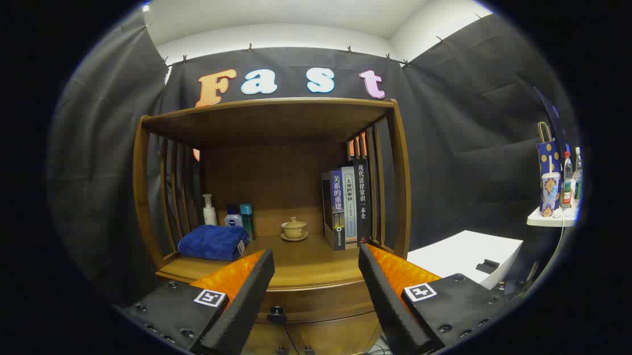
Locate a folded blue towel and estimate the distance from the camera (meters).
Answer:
(212, 242), 0.459 meters

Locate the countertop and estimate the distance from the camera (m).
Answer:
[298, 264], 0.450 m

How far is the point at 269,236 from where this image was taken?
2.339 feet

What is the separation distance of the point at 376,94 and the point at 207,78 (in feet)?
5.09

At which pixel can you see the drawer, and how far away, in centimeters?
[314, 301], 31.9 centimeters

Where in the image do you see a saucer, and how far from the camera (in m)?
(295, 238), 0.642 m

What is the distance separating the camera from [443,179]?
49.35 inches

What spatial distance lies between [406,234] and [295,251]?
35.3 centimetres

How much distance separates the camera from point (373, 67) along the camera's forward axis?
1431mm

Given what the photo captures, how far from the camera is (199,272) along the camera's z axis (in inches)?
13.70

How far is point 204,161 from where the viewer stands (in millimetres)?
697

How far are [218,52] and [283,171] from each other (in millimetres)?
1746

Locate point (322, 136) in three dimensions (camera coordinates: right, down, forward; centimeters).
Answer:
(2.5, -17.0, 65.3)

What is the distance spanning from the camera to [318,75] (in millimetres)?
1354

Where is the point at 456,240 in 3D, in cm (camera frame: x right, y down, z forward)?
(73.4, 37.8, 70.8)

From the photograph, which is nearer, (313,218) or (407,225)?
(407,225)

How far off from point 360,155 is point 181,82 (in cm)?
186.6

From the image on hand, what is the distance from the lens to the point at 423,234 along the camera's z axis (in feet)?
4.19

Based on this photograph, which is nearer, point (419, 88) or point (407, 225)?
point (407, 225)

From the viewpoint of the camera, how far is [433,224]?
4.126ft

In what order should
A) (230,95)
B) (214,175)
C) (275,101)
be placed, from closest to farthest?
(275,101), (214,175), (230,95)

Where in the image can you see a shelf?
[551, 221]

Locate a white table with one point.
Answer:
(465,256)
